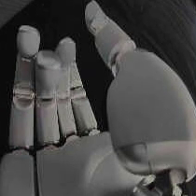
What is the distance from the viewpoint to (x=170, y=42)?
115.8 cm

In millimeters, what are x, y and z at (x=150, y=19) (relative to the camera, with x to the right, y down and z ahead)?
(526, -593, 1066)

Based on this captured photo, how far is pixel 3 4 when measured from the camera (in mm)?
176

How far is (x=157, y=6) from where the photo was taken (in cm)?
117.4

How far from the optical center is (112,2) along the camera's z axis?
889mm

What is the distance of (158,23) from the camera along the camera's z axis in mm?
1113

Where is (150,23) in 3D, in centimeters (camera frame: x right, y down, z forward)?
(51.5, -55.3, 105.5)

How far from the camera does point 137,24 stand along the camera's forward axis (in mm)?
967

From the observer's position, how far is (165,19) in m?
1.21

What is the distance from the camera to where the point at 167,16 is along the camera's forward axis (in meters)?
1.24

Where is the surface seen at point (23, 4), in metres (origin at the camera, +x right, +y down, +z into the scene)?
(-0.182, -0.170, 0.233)

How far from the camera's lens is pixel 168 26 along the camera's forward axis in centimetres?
120.4
